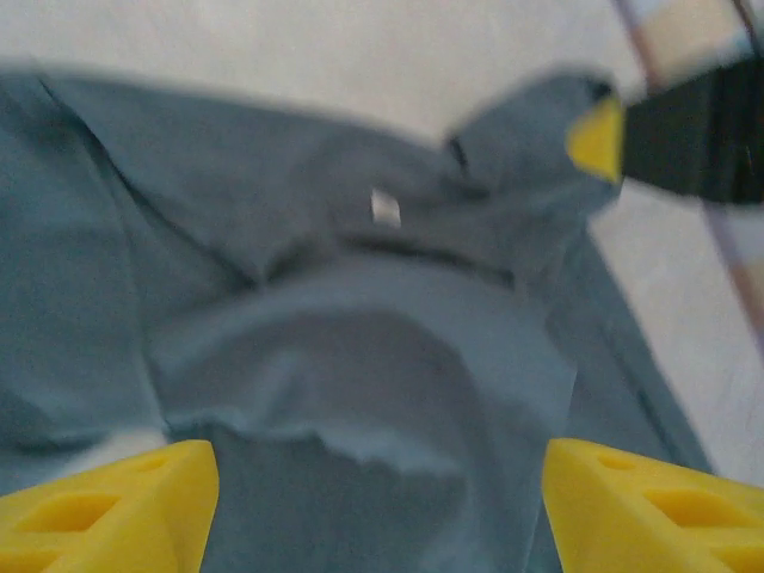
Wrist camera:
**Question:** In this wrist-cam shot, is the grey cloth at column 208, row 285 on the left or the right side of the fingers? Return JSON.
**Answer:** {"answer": "left"}

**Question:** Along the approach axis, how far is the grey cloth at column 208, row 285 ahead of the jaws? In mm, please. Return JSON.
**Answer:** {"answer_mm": 192}

